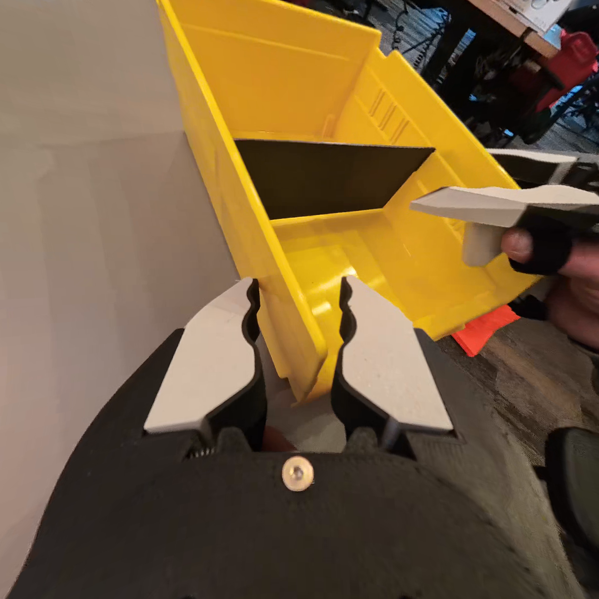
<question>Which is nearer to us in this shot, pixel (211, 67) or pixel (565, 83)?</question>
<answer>pixel (211, 67)</answer>
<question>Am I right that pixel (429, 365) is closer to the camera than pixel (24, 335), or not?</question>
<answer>yes</answer>
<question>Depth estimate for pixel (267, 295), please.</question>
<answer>13.3 cm</answer>
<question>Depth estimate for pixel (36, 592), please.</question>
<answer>3.9 cm</answer>
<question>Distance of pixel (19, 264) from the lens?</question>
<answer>15.9 cm</answer>
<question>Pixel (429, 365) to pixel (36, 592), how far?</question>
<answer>9.2 cm</answer>
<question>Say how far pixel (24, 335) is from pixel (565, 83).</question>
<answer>241.3 cm</answer>
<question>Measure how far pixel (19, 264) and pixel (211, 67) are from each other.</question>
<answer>21.1 cm</answer>
